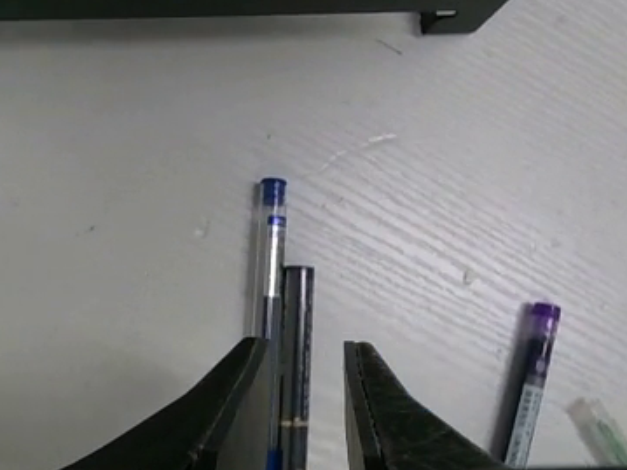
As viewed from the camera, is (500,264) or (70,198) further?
(500,264)

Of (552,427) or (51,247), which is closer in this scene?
(51,247)

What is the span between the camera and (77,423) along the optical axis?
19.8 cm

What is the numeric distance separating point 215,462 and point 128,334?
12.9cm

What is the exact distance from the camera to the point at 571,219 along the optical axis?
0.242 m

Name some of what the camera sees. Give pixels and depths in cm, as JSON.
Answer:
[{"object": "blue-tipped pen", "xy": [269, 243], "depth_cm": 21.5}, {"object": "dark pen", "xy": [297, 308], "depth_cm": 21.2}, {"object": "purple-capped pen", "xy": [531, 366], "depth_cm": 22.5}]

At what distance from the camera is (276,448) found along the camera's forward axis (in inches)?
8.12

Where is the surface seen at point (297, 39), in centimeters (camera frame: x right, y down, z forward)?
(-0.5, -6.4, 22.9)

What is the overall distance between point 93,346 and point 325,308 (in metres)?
0.072

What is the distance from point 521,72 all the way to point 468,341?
0.098 meters

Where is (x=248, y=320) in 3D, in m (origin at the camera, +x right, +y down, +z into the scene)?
(-0.020, 0.027, 0.213)

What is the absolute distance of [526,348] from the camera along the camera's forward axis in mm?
230

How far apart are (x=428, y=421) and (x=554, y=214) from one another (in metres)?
0.165

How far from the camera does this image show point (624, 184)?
248mm

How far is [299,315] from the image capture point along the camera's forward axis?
211 millimetres

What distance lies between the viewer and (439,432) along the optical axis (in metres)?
0.090

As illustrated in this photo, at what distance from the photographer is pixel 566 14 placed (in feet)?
0.827
